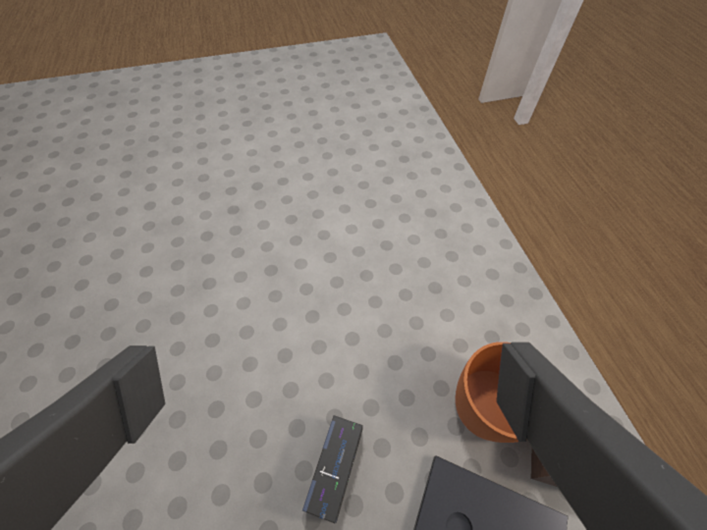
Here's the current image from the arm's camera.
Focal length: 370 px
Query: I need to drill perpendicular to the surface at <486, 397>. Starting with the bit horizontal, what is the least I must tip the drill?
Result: 90°.
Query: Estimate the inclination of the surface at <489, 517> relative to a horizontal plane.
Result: 0°.
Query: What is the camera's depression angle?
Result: 57°.
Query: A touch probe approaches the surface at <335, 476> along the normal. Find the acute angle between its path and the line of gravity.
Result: 0°.
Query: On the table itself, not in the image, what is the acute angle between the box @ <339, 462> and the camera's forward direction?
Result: 18°.
